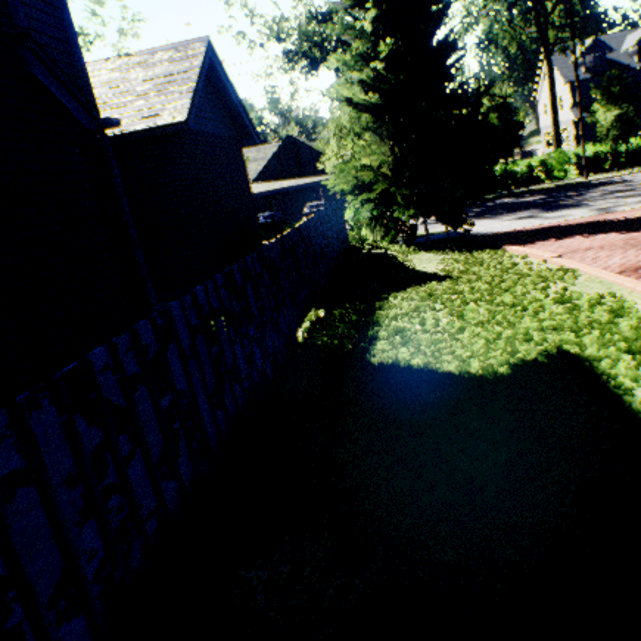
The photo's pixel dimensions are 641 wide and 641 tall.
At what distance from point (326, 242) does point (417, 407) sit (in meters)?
6.31

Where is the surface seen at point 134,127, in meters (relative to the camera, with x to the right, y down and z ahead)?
(-3.82, -4.01, 9.82)

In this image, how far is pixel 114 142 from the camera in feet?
31.9

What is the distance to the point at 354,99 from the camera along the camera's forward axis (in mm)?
13863

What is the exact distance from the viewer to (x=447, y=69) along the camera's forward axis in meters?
13.7

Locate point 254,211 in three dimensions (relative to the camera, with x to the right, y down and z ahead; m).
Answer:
(-2.10, -3.51, 15.07)

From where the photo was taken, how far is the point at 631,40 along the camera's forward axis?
4051cm

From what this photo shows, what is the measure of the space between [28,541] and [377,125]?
15.9m

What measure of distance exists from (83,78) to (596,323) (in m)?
8.07

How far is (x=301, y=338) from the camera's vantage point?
20.7ft

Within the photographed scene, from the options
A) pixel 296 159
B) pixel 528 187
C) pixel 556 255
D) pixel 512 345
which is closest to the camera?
pixel 512 345

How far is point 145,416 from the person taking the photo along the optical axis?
269 centimetres

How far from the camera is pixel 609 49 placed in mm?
39688

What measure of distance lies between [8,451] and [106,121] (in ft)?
19.2

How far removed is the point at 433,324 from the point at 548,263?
4.26 metres

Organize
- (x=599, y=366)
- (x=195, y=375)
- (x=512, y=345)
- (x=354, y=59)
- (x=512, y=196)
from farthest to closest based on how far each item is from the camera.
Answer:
(x=512, y=196) > (x=354, y=59) > (x=512, y=345) > (x=599, y=366) > (x=195, y=375)

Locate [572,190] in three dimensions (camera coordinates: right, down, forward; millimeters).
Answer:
(14373, -7376, 25035)

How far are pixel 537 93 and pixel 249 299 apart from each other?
58.9 metres

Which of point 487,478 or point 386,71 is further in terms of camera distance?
point 386,71

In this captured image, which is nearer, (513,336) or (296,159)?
(513,336)

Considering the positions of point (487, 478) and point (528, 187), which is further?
point (528, 187)

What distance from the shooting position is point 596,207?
59.8 ft

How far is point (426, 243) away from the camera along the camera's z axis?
1818 cm
